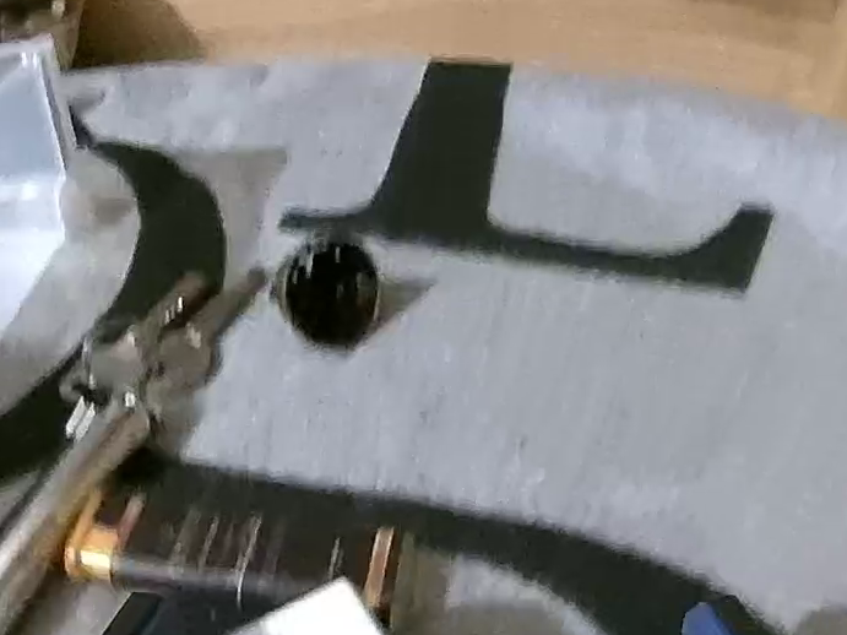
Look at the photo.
[request] Suppose a half-photo thumbnail must exclude the metal tube. Which half, right or left, should it show?
[reply] right
[request] To centre the metal tube, which direction would be counterproductive to pan, left or right?
[reply] right
